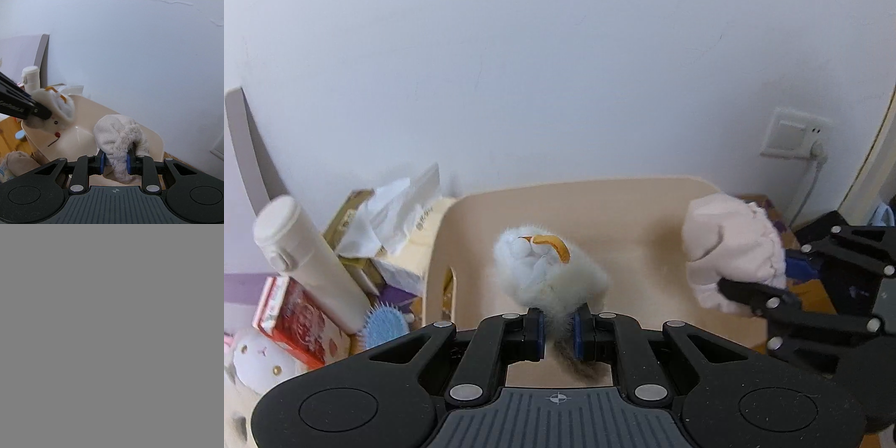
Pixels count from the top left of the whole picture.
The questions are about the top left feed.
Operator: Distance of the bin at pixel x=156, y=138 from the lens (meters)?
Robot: 0.292 meters
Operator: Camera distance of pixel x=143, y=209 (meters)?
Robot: 0.040 meters
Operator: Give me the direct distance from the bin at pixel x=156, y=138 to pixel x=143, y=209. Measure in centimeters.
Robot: 27.0 centimeters
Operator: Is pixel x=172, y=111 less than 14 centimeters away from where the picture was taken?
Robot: nope
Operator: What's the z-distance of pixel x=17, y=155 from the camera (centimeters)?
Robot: 19.4 centimeters
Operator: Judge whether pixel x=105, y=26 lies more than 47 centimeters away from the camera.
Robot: nope
